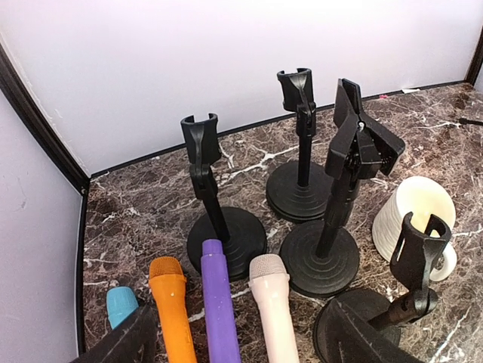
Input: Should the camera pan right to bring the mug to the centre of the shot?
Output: yes
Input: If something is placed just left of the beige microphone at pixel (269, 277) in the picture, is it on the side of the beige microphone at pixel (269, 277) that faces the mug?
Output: no
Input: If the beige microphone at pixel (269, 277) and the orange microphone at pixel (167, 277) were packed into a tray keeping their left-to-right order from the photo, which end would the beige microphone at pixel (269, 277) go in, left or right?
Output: right
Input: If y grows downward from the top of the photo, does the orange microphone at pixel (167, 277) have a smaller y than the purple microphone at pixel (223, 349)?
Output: yes
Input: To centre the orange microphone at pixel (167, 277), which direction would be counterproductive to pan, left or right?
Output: right
